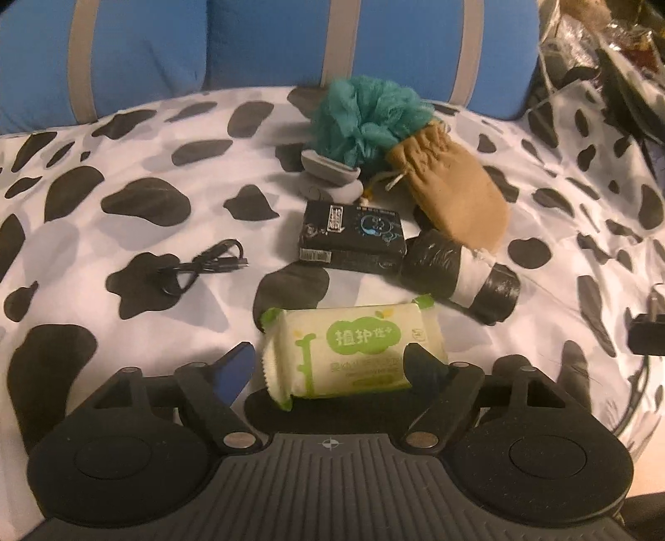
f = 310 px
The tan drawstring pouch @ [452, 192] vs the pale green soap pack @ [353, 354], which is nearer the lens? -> pale green soap pack
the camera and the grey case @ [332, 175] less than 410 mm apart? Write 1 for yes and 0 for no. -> 1
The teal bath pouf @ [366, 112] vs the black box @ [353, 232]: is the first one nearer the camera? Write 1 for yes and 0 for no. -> 0
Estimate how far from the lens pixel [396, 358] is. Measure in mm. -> 163
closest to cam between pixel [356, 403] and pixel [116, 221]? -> pixel [356, 403]
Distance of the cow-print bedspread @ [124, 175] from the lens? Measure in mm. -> 232
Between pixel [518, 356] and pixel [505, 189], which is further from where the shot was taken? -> pixel [505, 189]
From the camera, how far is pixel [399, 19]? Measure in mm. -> 329
